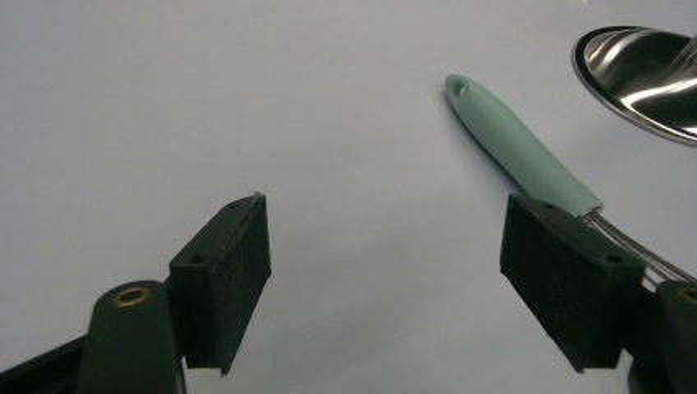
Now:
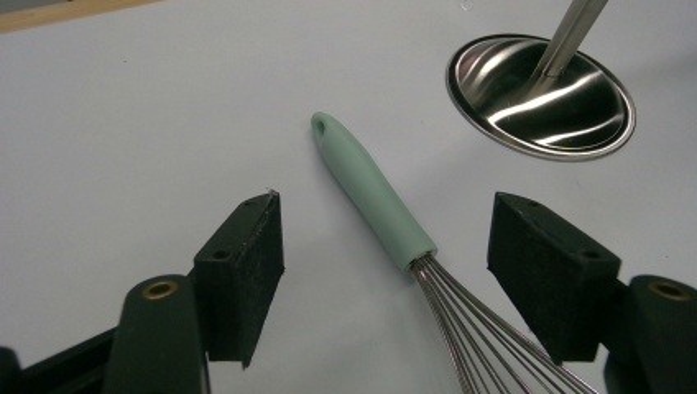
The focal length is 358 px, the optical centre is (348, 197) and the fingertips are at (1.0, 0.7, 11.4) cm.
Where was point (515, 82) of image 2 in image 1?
[654, 67]
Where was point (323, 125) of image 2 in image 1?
[461, 86]
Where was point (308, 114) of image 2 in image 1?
[440, 75]
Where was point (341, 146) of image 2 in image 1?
[485, 105]
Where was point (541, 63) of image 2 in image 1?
[686, 50]
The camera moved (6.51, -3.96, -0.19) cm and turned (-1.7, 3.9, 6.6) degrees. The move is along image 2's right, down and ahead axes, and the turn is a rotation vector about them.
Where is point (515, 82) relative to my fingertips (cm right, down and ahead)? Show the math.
In image 1: (654, 67)
Lens distortion: small
Corrected for the turn = (654, 67) rotated by (1.7, -3.9, -6.6) degrees = (601, 30)
Disparity in x = 601 − 515 = 86 px
Pixels from centre = 601 − 348 = 253 px
Depth = (focal length × move right − pixels from centre × move ahead) / disparity = (358 × 6.51 − 253 × (-0.19)) / 86 = (2330.58 − (-48.07)) / 86 = 2378.65 / 86 = 27.7 cm
Right of the camera = (x − centre x) × depth / focal length = (515 − 348) × 27.7 / 358 = 12.9 cm
Down from the camera = (y − centre y) × depth / focal length = (82 − 197) × 27.7 / 358 = -8.9 cm
From the fingertips = (right, down, depth) − fingertips = (12.9, -8.9, 27.7) − (1.0, 0.7, 11.4) = (11.9, -9.6, 16.3) cm
Would closing now pinch that exact spot? no
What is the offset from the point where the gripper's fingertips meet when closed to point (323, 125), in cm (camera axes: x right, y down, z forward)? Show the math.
In image 1: (461, 86)
Lens distortion: small
Corrected for the turn = (461, 86) rotated by (1.7, -3.9, -6.6) degrees = (422, 66)
Disparity in x = 422 − 323 = 99 px
Pixels from centre = 422 − 348 = 74 px
Depth = (focal length × move right − pixels from centre × move ahead) / disparity = (358 × 6.51 − 74 × (-0.19)) / 99 = (2330.58 − (-14.06)) / 99 = 2344.64 / 99 = 23.7 cm
Right of the camera = (x − centre x) × depth / focal length = (323 − 348) × 23.7 / 358 = -1.7 cm
Down from the camera = (y − centre y) × depth / focal length = (125 − 197) × 23.7 / 358 = -4.8 cm
From the fingertips = (right, down, depth) − fingertips = (-1.7, -4.8, 23.7) − (1.0, 0.7, 11.4) = (-2.7, -5.5, 12.3) cm
Would closing now pinch that exact spot? no
